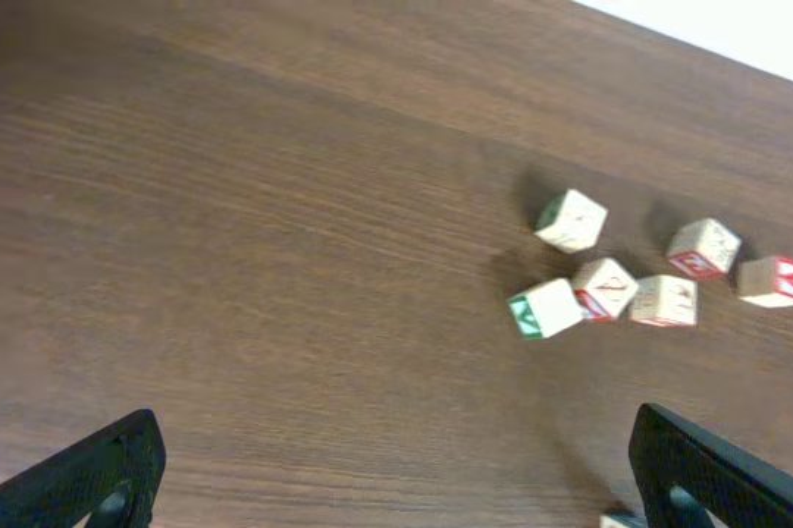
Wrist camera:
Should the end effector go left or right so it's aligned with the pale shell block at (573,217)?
Right.
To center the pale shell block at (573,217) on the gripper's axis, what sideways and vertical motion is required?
0.116m to the right, then 0.040m down.
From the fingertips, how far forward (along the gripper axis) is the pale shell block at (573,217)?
0.232m.
